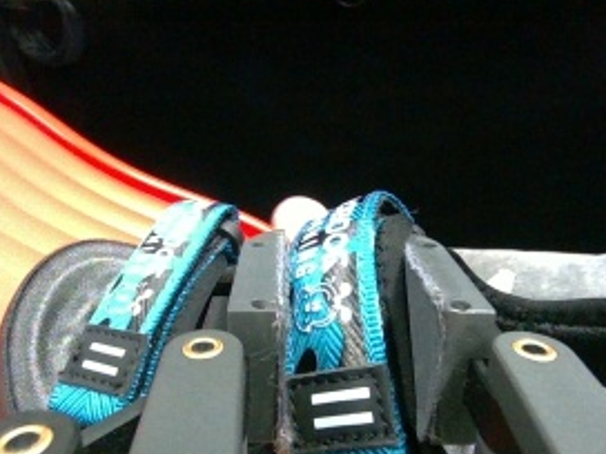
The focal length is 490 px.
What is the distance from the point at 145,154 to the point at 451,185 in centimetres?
100.4

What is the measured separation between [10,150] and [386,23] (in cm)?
118.0

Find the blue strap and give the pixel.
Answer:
(337,306)

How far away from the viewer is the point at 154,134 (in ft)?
5.17

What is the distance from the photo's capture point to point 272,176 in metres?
1.59

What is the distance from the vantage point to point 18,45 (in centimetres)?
145.1

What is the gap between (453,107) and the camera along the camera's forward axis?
1377mm

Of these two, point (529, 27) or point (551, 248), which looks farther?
point (551, 248)

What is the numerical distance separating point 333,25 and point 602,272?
1.22 metres

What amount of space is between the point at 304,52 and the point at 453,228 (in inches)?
29.12

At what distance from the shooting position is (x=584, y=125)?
1347 millimetres

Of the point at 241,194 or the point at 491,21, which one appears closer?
the point at 491,21

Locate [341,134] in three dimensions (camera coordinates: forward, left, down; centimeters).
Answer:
(147.5, -11.7, -27.9)

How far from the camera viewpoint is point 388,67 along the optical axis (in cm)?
134.3

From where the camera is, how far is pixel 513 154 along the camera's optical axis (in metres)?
1.43

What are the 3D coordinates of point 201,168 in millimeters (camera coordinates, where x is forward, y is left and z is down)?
(1622, 340, -197)

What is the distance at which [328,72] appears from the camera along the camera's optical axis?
137.6 cm

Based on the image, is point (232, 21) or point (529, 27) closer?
point (529, 27)
